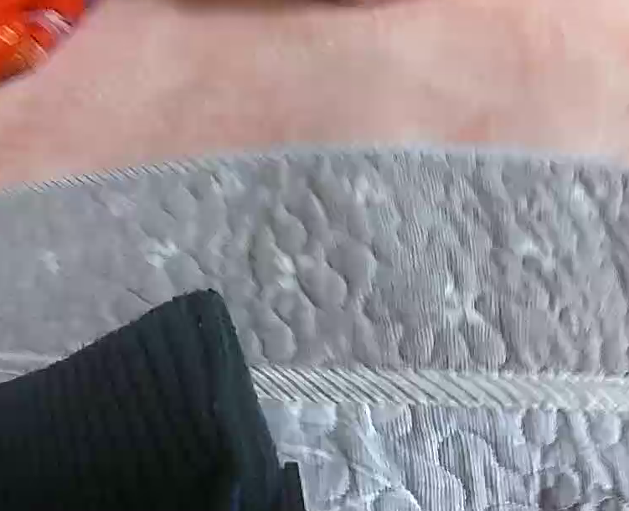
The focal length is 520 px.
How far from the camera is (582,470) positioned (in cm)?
17.9

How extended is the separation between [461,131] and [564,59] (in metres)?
0.146

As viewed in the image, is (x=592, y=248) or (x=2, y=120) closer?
(x=592, y=248)

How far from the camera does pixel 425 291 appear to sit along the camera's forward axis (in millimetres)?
243

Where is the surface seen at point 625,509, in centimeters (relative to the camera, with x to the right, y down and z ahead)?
(13.3, 9.6, 16.5)

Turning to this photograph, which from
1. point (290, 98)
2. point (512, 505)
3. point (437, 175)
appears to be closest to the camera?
point (512, 505)

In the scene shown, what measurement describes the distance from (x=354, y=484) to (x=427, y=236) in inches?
5.14

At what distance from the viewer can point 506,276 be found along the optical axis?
24.2cm

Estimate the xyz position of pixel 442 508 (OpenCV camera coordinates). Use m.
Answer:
(0.053, 0.096, 0.181)

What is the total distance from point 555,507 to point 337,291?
0.142m

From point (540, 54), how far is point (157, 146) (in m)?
0.308

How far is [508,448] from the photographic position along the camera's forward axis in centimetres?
19.1

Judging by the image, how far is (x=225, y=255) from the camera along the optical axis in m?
0.278

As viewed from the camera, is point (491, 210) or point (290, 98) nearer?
point (491, 210)

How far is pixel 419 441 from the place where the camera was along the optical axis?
0.654 feet

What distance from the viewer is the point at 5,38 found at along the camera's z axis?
1.643 ft

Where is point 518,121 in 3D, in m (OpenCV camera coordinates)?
(0.135, -0.093, 0.316)

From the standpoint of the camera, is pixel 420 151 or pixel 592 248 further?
pixel 420 151

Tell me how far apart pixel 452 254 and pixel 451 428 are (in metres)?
0.090

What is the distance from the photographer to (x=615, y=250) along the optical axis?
0.799 ft

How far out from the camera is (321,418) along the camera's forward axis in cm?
21.2

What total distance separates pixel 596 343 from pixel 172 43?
442mm

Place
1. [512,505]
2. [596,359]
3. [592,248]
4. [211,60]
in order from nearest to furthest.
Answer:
1. [512,505]
2. [596,359]
3. [592,248]
4. [211,60]
